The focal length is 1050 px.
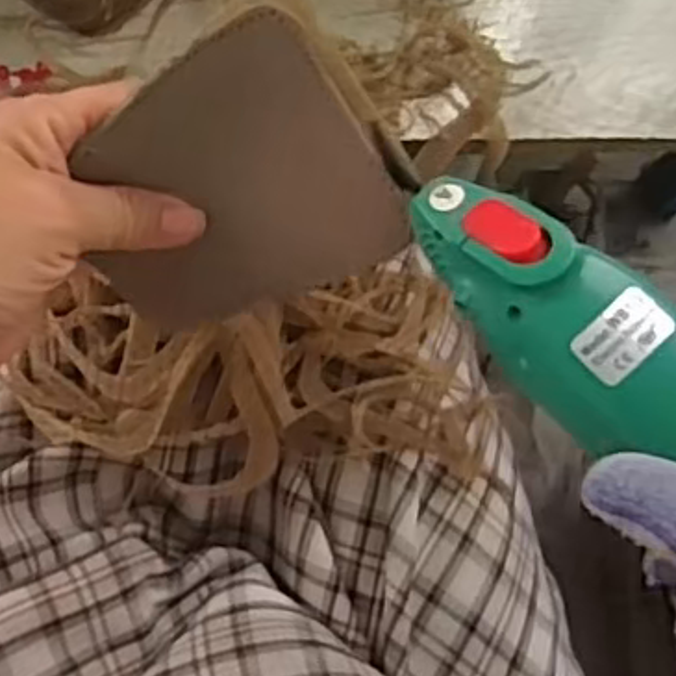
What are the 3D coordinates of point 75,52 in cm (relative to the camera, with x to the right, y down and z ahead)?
(-12.1, -13.1, 46.2)

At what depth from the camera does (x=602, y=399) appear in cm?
28.7

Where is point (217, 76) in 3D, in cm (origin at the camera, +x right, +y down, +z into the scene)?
(-3.7, -8.1, 31.7)

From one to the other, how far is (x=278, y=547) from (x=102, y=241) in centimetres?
18.8

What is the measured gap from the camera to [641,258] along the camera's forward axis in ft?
3.45

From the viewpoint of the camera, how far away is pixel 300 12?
0.30 metres

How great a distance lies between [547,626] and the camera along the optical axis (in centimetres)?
47.1

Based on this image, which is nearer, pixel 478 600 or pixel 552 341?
pixel 552 341

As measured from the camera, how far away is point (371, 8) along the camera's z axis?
49.2 cm

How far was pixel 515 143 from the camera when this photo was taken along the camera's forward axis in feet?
1.57

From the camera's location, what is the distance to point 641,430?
29.0 cm

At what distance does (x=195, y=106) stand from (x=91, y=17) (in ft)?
0.50

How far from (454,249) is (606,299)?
0.137ft

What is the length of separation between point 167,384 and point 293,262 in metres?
0.09

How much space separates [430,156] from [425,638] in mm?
204

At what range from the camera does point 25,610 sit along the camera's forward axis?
40.0 centimetres

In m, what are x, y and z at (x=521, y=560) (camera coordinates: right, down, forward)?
(0.075, 0.093, 0.471)

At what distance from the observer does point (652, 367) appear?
11.34 inches

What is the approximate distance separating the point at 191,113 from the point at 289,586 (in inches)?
8.73
